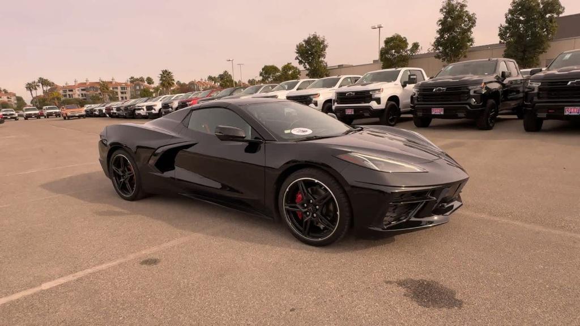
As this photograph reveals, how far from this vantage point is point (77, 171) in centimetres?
703

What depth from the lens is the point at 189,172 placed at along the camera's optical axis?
404cm

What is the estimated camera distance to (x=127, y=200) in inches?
190

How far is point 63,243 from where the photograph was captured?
352 centimetres

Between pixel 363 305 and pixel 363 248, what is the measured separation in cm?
84

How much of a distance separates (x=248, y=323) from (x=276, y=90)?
52.6ft

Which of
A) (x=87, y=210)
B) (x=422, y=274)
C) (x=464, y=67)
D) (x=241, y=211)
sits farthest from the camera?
(x=464, y=67)

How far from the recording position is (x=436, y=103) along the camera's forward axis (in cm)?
1005

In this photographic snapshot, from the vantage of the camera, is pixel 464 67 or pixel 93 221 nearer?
pixel 93 221

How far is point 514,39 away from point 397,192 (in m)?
32.7

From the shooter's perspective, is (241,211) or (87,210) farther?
(87,210)

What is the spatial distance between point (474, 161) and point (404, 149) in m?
3.64

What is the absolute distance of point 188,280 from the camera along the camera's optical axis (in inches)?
107

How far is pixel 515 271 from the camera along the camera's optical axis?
266cm

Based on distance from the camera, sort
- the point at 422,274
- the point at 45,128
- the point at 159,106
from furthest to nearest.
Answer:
the point at 159,106 > the point at 45,128 > the point at 422,274

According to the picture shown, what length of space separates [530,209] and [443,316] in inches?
94.4

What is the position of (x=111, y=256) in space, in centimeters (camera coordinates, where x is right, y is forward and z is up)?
(-152, 321, -79)

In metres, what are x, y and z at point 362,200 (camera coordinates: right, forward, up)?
(0.56, 2.89, -0.29)

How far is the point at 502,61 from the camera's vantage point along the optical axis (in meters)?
10.6

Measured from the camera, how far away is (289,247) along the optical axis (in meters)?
3.21

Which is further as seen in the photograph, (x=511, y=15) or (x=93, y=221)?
(x=511, y=15)

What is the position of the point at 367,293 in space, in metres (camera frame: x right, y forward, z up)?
(0.51, 2.47, -0.86)

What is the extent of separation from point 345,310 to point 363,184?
972 mm
